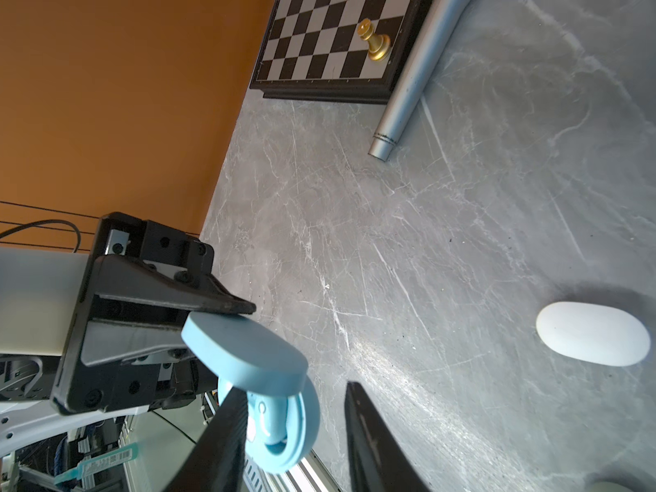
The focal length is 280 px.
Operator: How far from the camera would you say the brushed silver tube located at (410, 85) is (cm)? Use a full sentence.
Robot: The camera sees the brushed silver tube located at (410, 85) at a depth of 33.6 cm.
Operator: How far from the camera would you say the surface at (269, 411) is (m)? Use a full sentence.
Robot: From the lens, the surface at (269, 411) is about 0.108 m away.
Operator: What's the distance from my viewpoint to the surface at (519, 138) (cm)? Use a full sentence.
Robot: Seen from the camera, the surface at (519, 138) lies at a depth of 29.4 cm.
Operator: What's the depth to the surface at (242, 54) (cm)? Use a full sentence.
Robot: Measured from the camera, the surface at (242, 54) is 63.0 cm away.
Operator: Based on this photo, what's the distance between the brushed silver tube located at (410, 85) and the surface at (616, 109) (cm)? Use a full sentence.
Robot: The vector from the brushed silver tube located at (410, 85) to the surface at (616, 109) has a length of 17.8 cm.
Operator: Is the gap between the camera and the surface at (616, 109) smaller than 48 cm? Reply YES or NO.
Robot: YES
